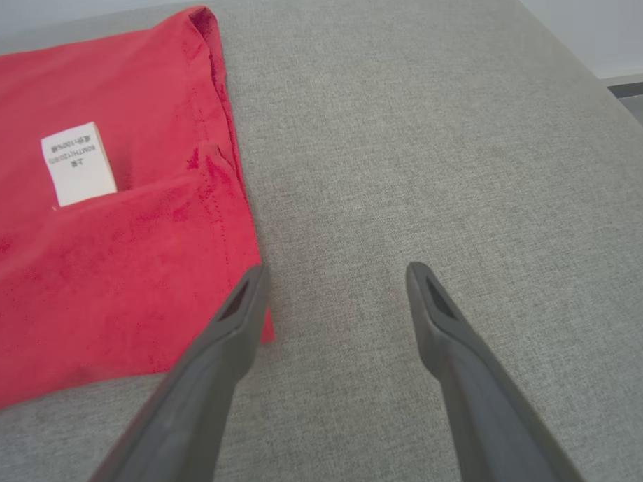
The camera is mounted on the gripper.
> Distance, the red hem at (237, 217) to the spot at (338, 436) (centimeters)? Leave out the unit.
10.5
> Tell me: the spot at (394, 124) or the red hem at (237, 217), which is nearer the camera?
red hem at (237, 217)
> What depth would a depth sensor at the camera report for the spot at (416, 418) (centimeters)? Leave out the unit.
12.5
> What's the camera's distance to the spot at (549, 320) (centimeters)? Leave out the unit.
14.2
> If I'm looking through this camera, how far away is the spot at (134, 42) (centimeters)? Leave out the unit.
24.5
